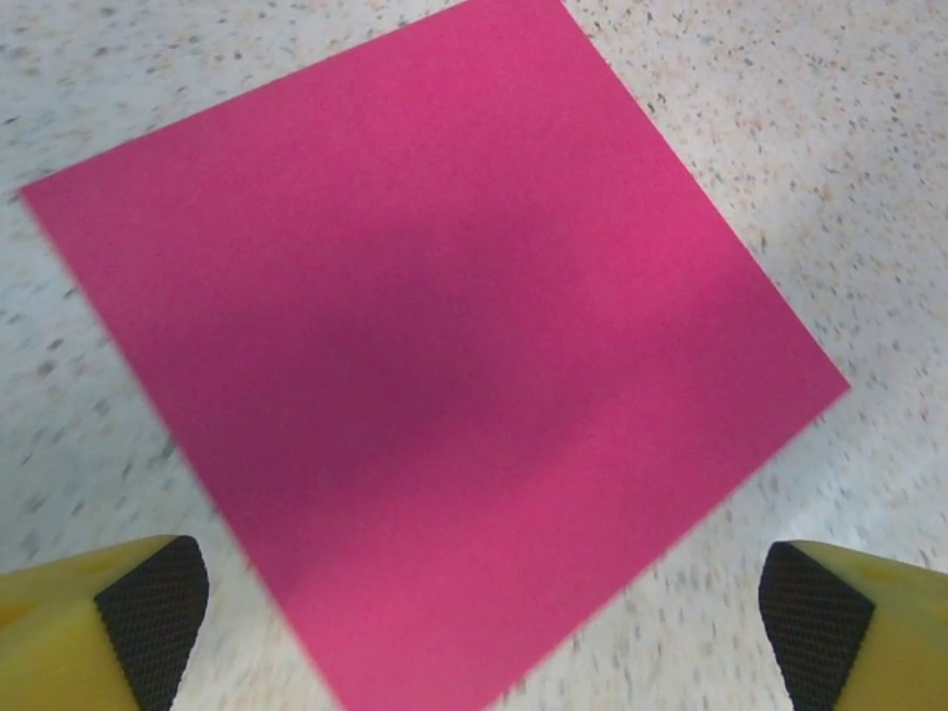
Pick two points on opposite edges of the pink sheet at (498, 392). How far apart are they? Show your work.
Real size: about 18.9 cm
Opposite edges: (300, 73), (620, 588)
Size in pixels = sqrt((620 - 300)^2 + (588 - 73)^2) = 606 px
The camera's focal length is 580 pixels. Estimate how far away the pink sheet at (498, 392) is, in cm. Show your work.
Depth = focal length * real size / size in pixels = 580 * 18.9 / 606 = 18.1 cm
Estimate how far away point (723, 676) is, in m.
0.167
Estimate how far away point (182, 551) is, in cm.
8.6
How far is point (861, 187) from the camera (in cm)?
22.3
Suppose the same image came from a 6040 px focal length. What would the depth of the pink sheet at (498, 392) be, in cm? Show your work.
Depth = focal length * real size / size in pixels = 6040 * 18.9 / 606 = 188.4 cm
